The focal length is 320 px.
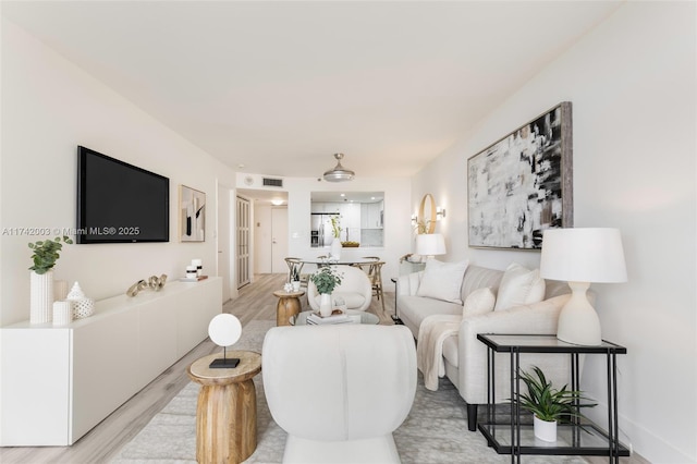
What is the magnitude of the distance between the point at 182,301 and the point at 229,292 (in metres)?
3.01

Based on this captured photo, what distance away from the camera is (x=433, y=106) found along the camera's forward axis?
3.35 m

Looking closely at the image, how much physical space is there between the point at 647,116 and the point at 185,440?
333 cm

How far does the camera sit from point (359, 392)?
4.16ft

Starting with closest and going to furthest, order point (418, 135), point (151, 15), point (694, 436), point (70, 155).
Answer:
point (694, 436) → point (151, 15) → point (70, 155) → point (418, 135)

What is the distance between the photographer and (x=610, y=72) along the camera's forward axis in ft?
6.76

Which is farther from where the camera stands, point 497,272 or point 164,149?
point 164,149

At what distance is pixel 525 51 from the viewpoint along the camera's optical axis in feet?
7.84

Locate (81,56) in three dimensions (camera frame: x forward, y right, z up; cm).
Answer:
(242, -201, 132)

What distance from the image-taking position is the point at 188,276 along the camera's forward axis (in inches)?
159

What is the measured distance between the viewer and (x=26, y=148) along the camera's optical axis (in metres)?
2.18

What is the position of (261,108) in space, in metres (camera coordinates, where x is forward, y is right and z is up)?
(3.39, -0.91, 1.30)

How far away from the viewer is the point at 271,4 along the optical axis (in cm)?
189

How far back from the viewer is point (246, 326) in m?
4.51

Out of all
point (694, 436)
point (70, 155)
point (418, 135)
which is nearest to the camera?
point (694, 436)

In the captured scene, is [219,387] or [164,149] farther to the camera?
[164,149]

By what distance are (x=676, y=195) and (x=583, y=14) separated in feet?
4.06

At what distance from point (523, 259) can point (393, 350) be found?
229cm

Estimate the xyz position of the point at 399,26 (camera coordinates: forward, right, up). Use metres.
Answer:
(2.08, 0.33, 1.33)

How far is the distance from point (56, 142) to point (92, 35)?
32.6 inches

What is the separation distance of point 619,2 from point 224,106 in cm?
322

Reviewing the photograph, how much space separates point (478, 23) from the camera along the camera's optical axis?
2049mm
